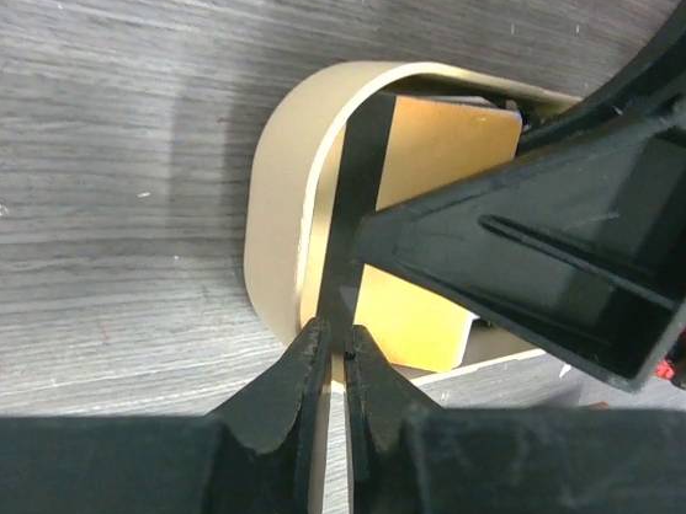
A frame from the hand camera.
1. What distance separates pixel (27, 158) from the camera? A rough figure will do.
5 inches
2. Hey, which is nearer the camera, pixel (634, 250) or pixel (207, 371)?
pixel (634, 250)
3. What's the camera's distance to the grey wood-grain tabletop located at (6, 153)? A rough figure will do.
5 inches
